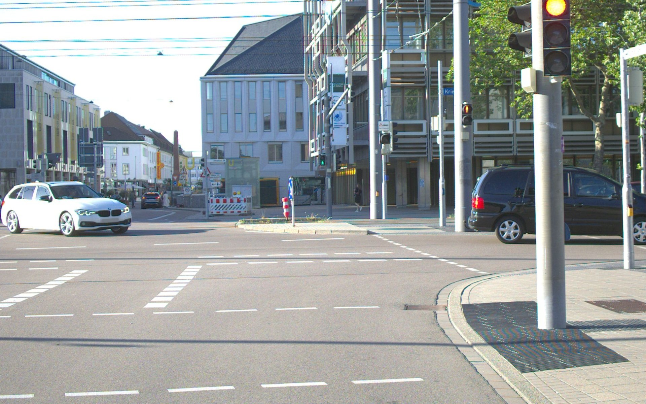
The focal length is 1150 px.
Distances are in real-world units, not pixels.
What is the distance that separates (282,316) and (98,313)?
2085 millimetres

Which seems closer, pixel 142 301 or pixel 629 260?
pixel 142 301

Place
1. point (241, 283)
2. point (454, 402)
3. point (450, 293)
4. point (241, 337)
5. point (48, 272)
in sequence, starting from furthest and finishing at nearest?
point (48, 272), point (241, 283), point (450, 293), point (241, 337), point (454, 402)

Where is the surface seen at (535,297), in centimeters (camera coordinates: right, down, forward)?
(269, 124, 1446)

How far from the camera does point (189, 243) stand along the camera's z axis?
2615 cm

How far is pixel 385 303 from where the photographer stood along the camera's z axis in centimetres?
1408

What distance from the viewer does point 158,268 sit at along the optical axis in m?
19.7

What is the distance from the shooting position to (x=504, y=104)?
70.6 meters

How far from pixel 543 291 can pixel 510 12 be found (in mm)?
43241

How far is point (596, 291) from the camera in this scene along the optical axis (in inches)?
592

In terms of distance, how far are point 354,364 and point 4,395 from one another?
9.42 feet

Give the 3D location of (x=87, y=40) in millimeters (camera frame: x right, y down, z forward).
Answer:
(-6803, -4555, 33664)

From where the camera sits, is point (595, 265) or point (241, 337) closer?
point (241, 337)

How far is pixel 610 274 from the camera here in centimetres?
1792

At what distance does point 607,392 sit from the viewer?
8132mm

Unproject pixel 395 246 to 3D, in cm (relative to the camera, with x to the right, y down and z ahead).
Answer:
(159, 104, 2479)

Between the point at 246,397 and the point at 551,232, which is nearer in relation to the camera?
the point at 246,397

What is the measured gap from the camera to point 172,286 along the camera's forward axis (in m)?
16.5

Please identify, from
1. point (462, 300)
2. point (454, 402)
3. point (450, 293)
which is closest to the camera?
point (454, 402)

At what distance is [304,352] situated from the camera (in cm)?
1023

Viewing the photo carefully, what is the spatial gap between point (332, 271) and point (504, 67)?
41.0 metres

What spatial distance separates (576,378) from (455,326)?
11.1 ft

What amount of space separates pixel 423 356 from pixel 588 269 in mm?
9868
